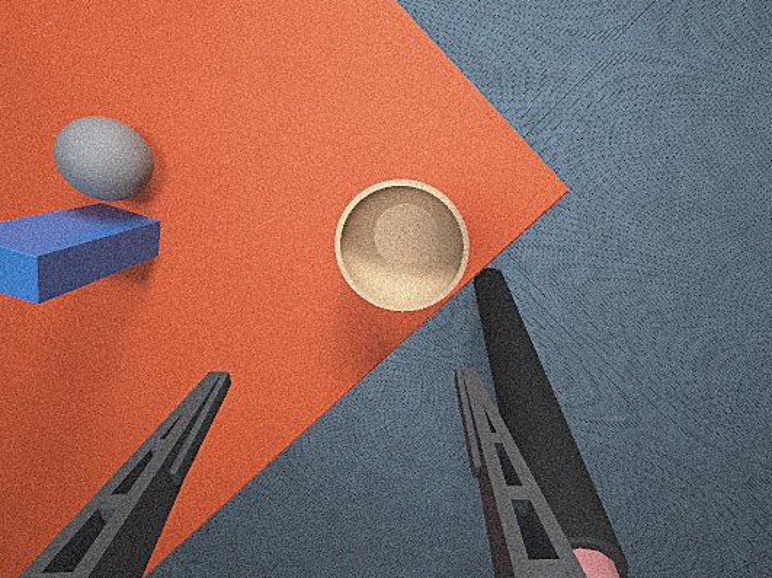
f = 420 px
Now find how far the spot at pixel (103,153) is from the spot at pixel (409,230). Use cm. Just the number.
20.7

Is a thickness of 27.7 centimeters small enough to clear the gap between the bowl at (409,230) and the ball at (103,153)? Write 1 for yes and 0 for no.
0

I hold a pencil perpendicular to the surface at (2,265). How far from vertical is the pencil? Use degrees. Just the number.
0

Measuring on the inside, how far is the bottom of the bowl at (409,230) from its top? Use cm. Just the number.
3.9

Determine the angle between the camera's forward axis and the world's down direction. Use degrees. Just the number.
21

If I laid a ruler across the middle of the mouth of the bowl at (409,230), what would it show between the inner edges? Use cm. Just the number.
8.2

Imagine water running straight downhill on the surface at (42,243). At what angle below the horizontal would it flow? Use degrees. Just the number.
90

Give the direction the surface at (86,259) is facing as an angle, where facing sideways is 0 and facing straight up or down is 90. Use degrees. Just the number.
0

